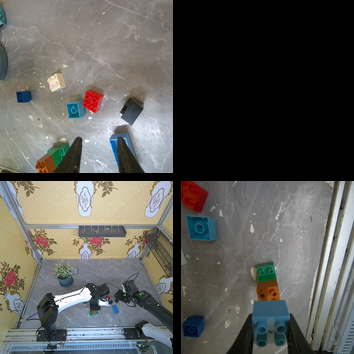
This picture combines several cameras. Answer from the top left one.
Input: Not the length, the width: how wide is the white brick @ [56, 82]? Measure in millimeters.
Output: 38 millimeters
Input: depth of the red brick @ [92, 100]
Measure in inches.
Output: 7.3 inches
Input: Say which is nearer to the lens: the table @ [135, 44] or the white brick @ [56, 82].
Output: the table
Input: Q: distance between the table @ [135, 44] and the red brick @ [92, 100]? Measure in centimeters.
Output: 12.0 centimeters
